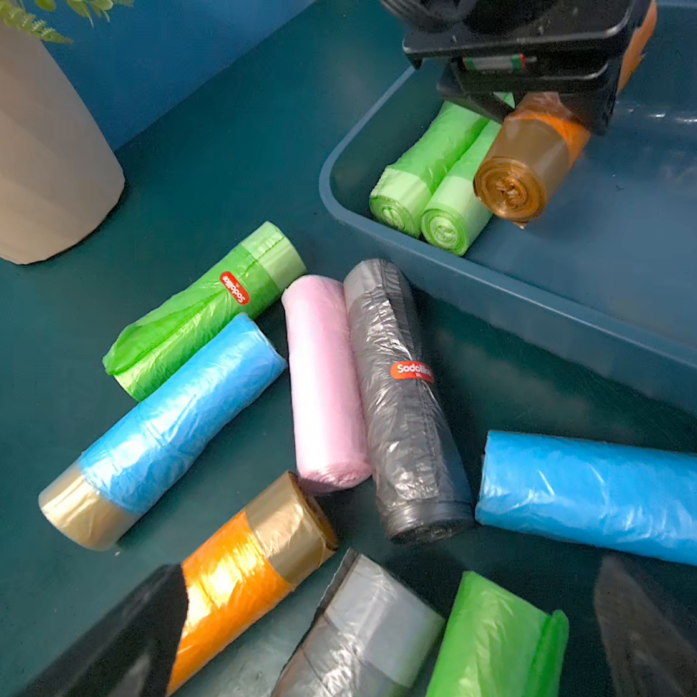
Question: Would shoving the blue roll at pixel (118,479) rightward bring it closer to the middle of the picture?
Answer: yes

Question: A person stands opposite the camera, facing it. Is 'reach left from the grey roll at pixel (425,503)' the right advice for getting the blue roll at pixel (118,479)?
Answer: no

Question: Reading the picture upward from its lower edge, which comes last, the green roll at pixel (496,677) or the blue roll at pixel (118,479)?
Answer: the blue roll

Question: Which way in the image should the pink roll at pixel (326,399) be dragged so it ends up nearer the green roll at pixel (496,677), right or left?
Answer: right

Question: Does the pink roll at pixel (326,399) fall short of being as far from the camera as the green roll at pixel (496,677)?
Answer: no

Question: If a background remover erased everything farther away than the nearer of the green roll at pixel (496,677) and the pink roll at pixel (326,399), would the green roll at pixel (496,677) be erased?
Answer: no

